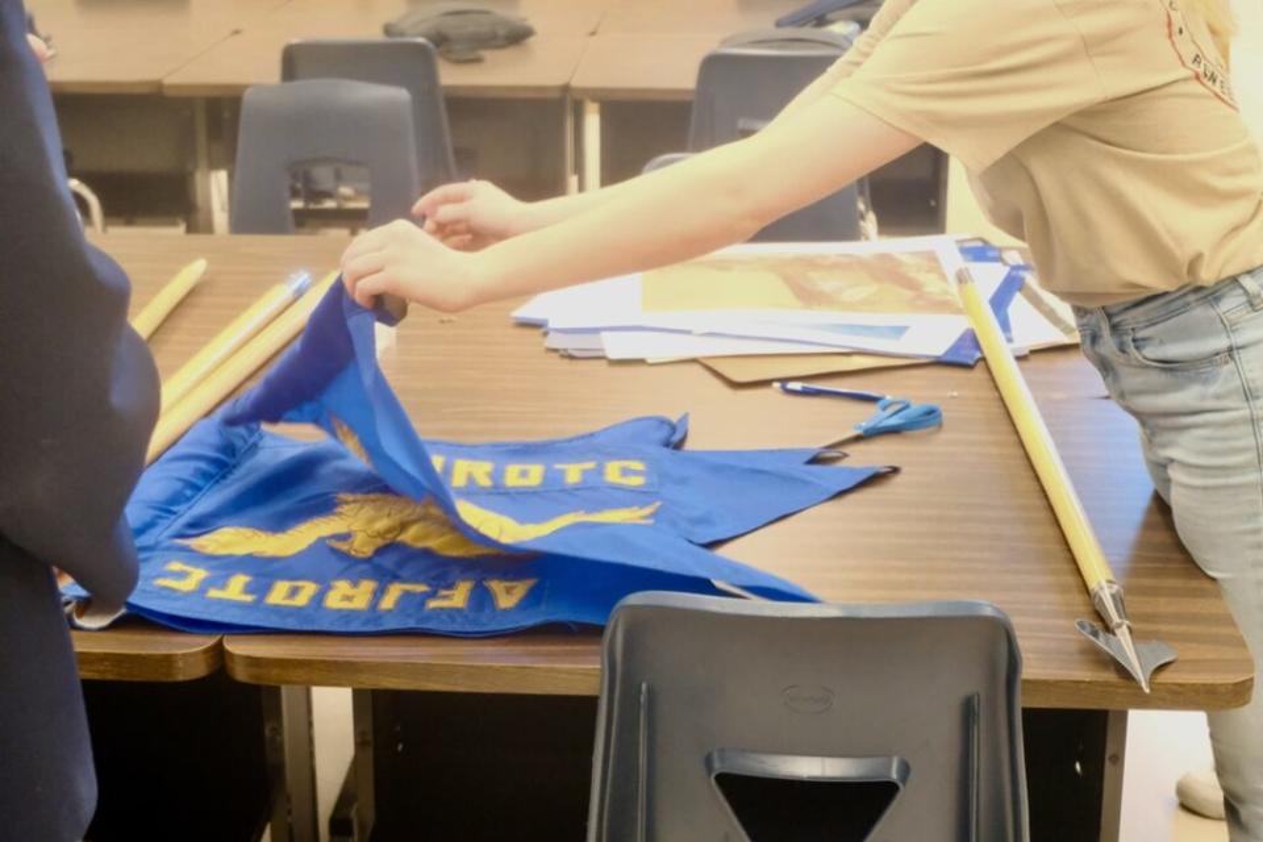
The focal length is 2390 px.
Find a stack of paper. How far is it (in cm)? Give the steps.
Location: (801, 304)
Opposite edges: (517, 316), (1046, 296)
Apparent span = √((1046 - 517)² + (316 - 296)²) = 529 px
Real span ≈ 60.4 cm
Distance from the camera = focal length · real span / apparent span = 2390 · 60.4 / 529 = 272.9 cm
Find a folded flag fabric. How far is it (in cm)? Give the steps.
Location: (438, 511)
Opposite edges: (128, 511), (886, 469)
Apparent span = √((886 - 128)² + (511 - 469)²) = 759 px
Real span ≈ 67.6 cm
Distance from the camera = focal length · real span / apparent span = 2390 · 67.6 / 759 = 212.9 cm
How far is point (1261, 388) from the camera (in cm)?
217.2
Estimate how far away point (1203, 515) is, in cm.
214.3
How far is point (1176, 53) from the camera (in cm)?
210.2
